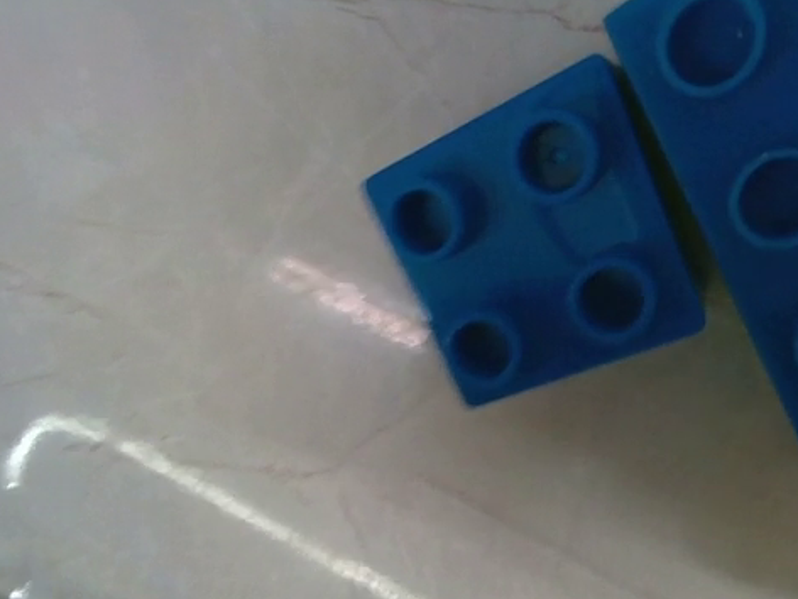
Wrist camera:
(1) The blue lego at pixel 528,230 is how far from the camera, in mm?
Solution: 74 millimetres.
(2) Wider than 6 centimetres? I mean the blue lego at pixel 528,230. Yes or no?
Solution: No.
